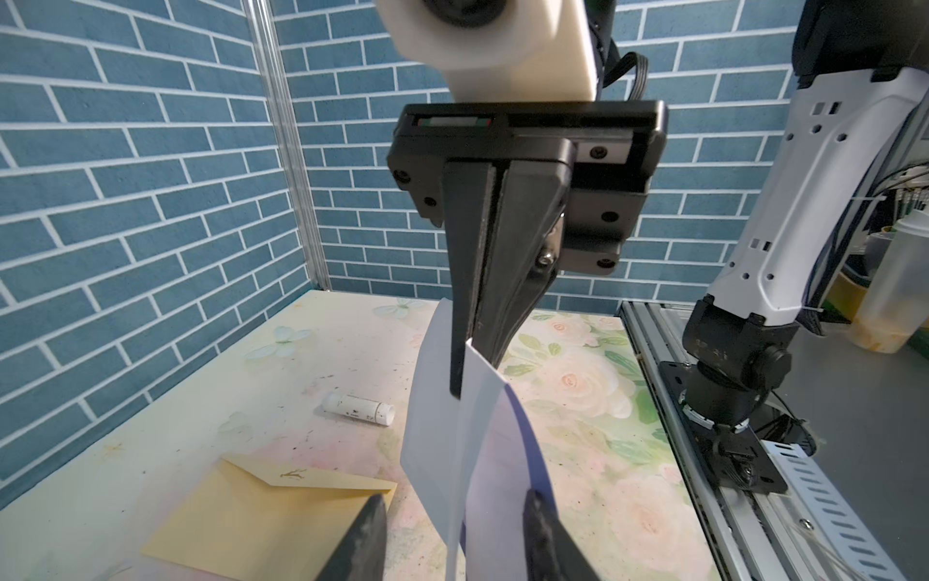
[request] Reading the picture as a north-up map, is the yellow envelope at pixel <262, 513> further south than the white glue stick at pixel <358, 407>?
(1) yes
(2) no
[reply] 1
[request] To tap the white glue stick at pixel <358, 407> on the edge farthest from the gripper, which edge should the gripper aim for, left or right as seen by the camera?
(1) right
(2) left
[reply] 2
